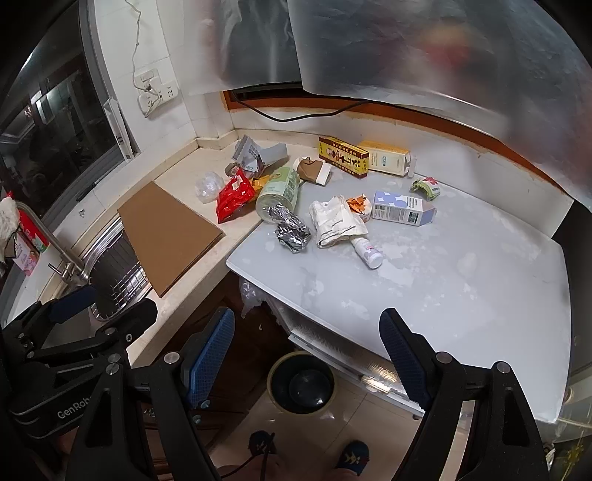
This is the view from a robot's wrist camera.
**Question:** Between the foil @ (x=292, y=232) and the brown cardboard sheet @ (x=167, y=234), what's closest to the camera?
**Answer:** The foil.

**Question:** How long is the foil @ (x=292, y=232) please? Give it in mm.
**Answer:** 76 mm.

